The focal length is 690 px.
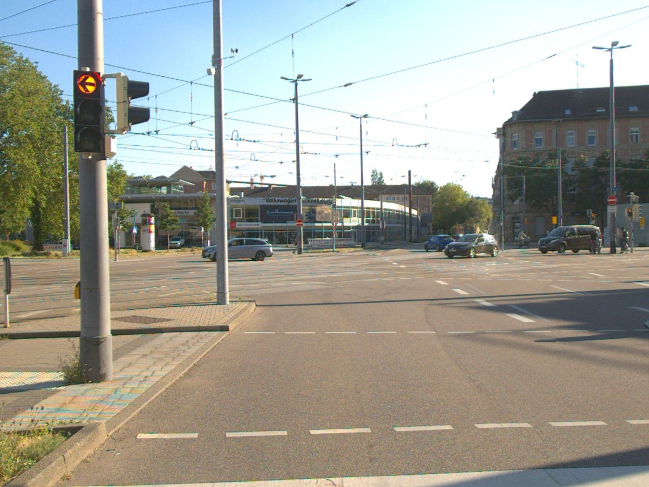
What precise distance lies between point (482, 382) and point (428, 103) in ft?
85.4

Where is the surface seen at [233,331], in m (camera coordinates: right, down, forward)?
(-1.51, 1.40, 11.44)

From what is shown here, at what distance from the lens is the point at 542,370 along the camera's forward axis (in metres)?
8.26

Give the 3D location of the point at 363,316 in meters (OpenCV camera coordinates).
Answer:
(0.79, 1.40, 13.83)

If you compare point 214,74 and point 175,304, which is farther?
point 175,304

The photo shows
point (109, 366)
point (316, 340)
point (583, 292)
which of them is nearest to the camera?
point (109, 366)

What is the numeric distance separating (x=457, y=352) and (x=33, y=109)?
6313 centimetres

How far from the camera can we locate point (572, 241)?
50273 millimetres

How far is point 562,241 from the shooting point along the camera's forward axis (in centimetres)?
4990

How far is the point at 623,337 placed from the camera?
441 inches

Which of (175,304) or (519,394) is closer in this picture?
(519,394)

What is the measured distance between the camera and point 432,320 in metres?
13.4

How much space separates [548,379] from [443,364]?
4.36ft

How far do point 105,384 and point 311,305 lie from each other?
902 centimetres

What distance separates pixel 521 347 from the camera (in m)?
10.2

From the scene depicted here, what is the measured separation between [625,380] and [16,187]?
7193cm

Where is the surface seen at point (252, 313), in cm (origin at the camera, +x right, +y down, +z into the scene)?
(-146, 135, 1402)

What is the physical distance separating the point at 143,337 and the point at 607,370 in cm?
674

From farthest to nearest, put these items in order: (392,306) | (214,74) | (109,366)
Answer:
(392,306), (214,74), (109,366)

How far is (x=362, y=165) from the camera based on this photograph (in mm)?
77770

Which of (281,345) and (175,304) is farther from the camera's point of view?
(175,304)

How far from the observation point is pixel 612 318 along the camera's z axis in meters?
13.8

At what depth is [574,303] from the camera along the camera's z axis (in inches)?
656
